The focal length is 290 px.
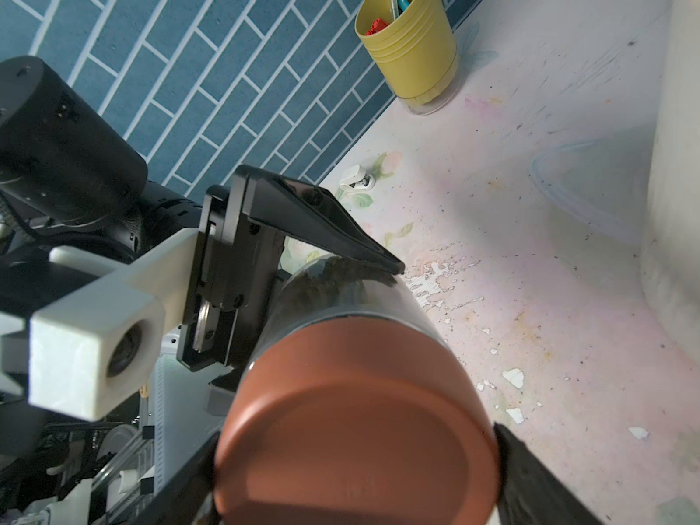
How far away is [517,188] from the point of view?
0.390m

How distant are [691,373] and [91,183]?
45.4 centimetres

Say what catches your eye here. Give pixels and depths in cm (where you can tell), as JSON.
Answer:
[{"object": "reddish-brown lid", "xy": [354, 445]}, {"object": "dark olive tea leaves", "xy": [337, 281]}, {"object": "yellow pen cup", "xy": [413, 49], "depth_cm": 42.4}]

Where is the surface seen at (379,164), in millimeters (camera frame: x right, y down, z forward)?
(55, -171, 558)

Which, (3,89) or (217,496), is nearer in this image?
(217,496)

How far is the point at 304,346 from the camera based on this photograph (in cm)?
7.9

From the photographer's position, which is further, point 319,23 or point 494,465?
point 319,23

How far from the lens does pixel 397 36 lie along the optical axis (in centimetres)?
40.9

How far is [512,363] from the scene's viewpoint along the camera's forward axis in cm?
32.6

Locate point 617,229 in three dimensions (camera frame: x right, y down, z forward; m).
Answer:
(0.283, -0.032, 0.312)

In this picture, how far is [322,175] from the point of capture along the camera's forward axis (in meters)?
0.697

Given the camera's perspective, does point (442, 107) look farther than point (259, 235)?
Yes

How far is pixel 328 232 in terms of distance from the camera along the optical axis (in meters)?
0.137

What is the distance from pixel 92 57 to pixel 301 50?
11.99 inches

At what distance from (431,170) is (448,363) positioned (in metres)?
0.444

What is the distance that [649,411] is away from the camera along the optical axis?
0.255 metres

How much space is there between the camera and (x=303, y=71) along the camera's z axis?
0.542 meters

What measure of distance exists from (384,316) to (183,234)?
113 millimetres
